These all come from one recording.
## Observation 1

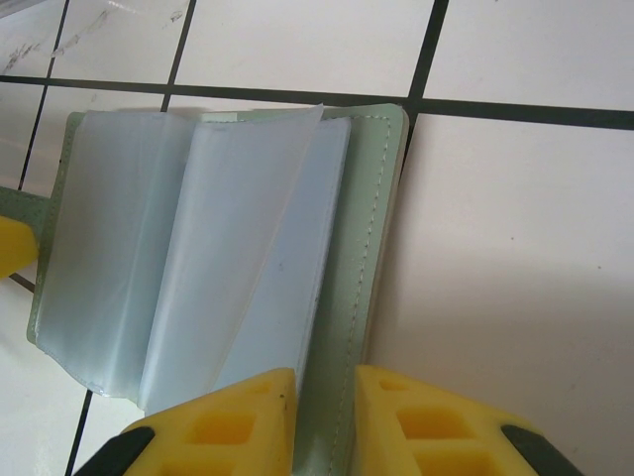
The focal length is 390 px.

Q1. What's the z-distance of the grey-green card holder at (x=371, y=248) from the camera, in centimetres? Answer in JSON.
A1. {"answer_cm": 9.5}

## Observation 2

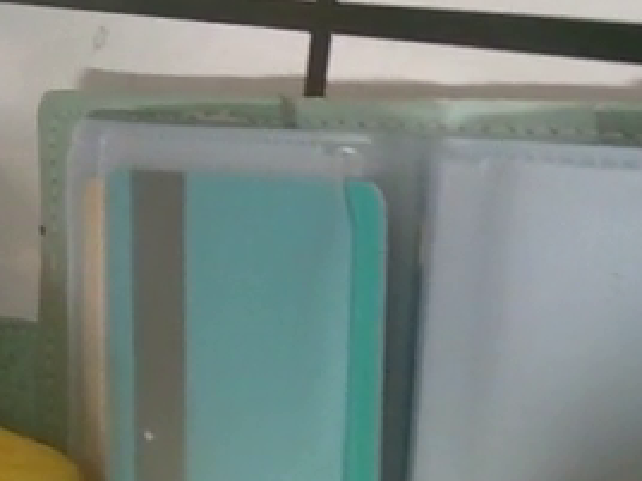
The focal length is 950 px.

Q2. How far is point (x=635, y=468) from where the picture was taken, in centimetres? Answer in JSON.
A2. {"answer_cm": 8.0}

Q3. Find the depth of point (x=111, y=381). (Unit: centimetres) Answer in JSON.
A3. {"answer_cm": 13.7}

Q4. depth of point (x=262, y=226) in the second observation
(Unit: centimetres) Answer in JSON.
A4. {"answer_cm": 11.2}

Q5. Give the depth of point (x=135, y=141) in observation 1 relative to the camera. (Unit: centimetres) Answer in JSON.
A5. {"answer_cm": 13.9}

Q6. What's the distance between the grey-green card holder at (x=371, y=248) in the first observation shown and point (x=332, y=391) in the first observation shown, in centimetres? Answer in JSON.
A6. {"answer_cm": 3.6}

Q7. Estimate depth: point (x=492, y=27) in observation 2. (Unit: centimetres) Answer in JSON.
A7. {"answer_cm": 10.2}

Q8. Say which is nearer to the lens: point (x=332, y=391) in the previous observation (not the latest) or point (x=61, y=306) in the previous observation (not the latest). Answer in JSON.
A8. {"answer": "point (x=332, y=391) in the previous observation (not the latest)"}

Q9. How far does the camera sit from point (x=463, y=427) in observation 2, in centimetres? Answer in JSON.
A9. {"answer_cm": 9.4}

